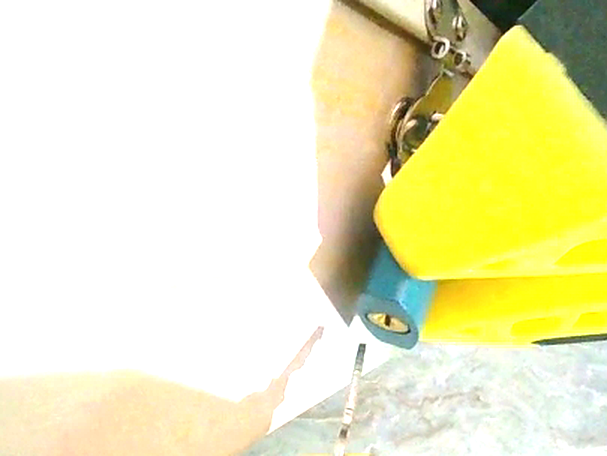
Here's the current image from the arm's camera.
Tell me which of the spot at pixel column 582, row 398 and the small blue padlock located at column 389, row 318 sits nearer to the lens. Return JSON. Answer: {"estimate": "small blue padlock located at column 389, row 318"}
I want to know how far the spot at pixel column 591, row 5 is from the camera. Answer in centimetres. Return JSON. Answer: {"estimate_cm": 9.1}
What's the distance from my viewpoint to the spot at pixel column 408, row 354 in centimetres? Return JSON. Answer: {"estimate_cm": 32.8}
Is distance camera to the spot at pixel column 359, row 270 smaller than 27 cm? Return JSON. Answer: {"estimate": true}
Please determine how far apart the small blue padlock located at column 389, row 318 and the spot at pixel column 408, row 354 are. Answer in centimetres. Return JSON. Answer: {"estimate_cm": 23.4}
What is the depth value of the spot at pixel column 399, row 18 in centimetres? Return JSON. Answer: {"estimate_cm": 9.7}
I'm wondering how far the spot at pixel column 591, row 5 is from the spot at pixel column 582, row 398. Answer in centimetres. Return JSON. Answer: {"estimate_cm": 36.9}
